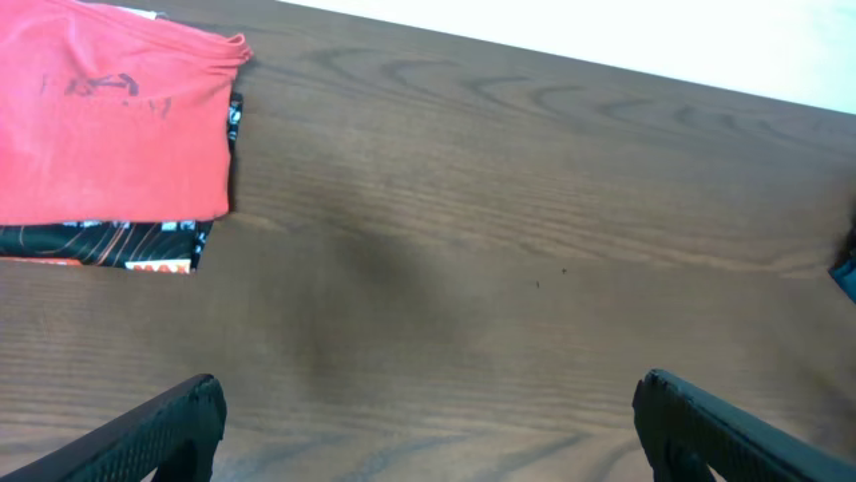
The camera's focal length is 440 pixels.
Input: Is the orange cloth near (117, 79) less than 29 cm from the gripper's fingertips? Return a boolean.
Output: False
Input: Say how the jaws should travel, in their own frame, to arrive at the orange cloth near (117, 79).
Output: 28.0 cm left, 3.3 cm up, 33.5 cm forward
